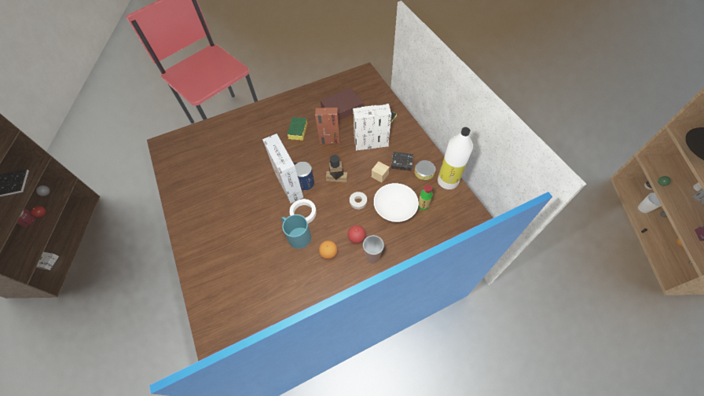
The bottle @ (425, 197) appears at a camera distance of 135 cm.
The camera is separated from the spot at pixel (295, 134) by 162 cm.
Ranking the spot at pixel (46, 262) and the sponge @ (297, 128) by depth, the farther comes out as the spot at pixel (46, 262).
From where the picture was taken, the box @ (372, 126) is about 149 cm away.
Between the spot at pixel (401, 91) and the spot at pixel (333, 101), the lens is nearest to the spot at pixel (333, 101).
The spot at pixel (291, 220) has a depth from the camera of 134 cm.
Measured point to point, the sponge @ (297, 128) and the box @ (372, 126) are 37 cm apart.
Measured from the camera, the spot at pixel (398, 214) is 142 cm away.
